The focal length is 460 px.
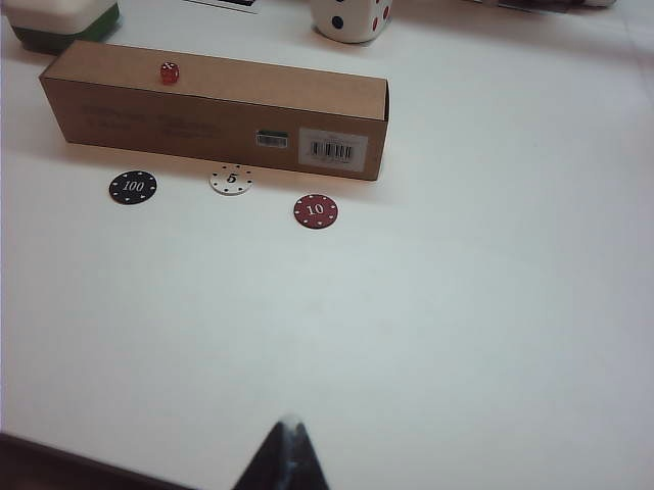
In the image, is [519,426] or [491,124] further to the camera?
[491,124]

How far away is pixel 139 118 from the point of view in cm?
40.8

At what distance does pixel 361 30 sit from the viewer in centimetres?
57.1

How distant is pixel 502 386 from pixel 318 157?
0.241 m

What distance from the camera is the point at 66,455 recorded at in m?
0.273

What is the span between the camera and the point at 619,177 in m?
0.466

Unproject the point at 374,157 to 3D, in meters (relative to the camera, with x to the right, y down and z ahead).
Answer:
(0.037, -0.077, 0.416)

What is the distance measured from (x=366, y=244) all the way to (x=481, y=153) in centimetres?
17.6

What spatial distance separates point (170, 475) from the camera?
0.882 ft

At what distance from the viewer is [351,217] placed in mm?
404

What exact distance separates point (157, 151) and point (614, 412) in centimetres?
42.2

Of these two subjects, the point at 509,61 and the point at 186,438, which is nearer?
the point at 186,438

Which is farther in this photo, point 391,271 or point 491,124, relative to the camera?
point 491,124

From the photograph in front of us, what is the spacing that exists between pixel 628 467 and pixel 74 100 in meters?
0.496

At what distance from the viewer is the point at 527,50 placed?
0.613m

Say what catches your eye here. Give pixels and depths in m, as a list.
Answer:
- rectangular box (204, 106): 0.392 m
- chip (231, 179): 0.420 m

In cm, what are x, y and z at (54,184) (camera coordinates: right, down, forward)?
(-23.9, -5.1, 40.1)

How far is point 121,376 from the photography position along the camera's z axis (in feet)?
0.992
